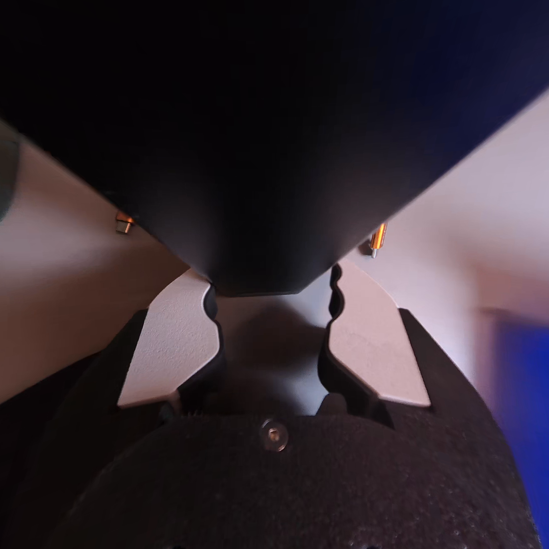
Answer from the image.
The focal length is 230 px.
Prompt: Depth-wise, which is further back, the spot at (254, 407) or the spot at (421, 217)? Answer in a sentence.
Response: That would be the spot at (421, 217).

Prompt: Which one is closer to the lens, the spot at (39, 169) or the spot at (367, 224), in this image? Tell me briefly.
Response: Going with the spot at (367, 224).

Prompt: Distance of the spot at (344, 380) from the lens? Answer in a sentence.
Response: The camera is 7 cm from the spot at (344, 380).

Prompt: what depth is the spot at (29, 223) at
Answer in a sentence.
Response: The spot at (29, 223) sits about 15 cm away.

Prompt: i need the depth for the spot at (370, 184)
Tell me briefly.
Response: Somewhere near 5 cm.

